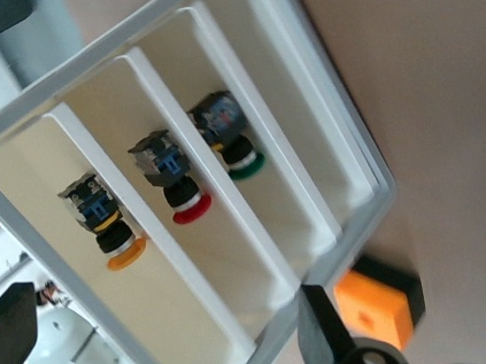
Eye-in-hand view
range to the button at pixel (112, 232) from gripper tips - 200mm
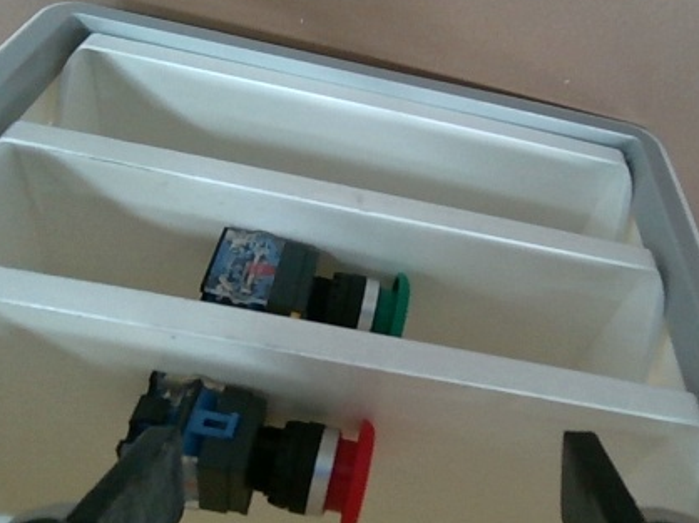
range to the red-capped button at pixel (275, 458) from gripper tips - 59mm
